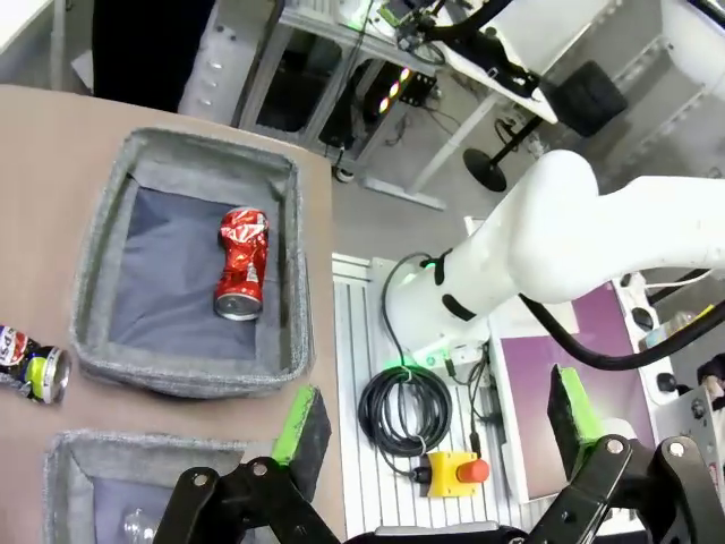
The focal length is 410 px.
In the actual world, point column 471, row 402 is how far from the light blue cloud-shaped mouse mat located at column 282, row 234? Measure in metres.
I can't tell, because I don't see any light blue cloud-shaped mouse mat.
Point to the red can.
column 240, row 278
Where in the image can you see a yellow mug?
I can't find the yellow mug in this picture.
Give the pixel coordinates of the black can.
column 34, row 363
